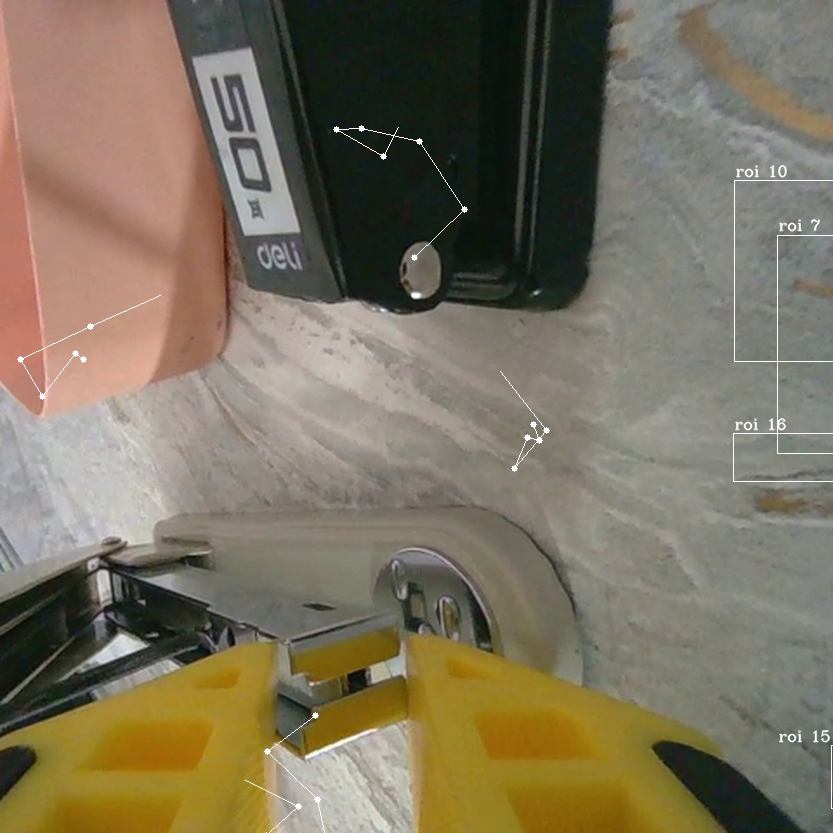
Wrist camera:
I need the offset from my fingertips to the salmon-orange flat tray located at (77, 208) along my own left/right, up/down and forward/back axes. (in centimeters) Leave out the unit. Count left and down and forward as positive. (5.1, -5.3, 6.6)
